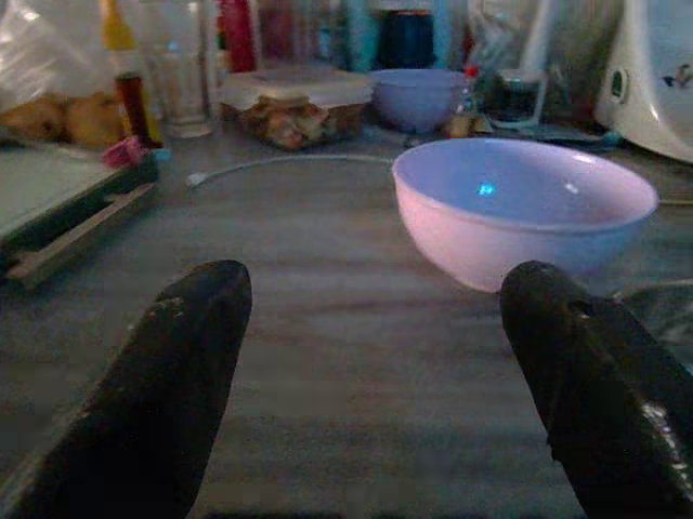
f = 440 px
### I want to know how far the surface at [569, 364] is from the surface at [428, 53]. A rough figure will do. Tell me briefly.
Going straight from the surface at [569, 364] to the surface at [428, 53] covers 0.64 m.

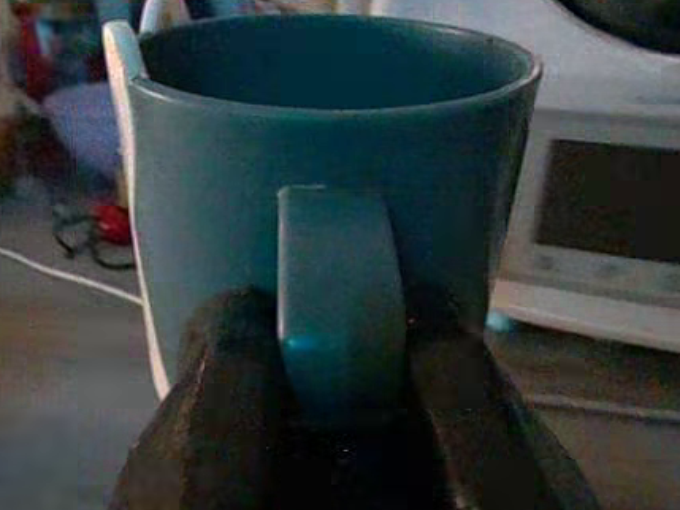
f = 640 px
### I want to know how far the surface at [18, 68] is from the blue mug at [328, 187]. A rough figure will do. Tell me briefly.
Going straight from the surface at [18, 68] to the blue mug at [328, 187] covers 0.53 m.

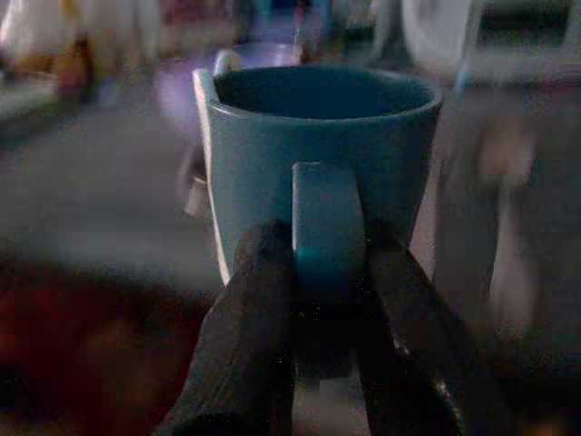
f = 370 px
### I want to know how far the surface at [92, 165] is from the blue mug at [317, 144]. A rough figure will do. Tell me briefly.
Going straight from the surface at [92, 165] to the blue mug at [317, 144] covers 0.39 m.

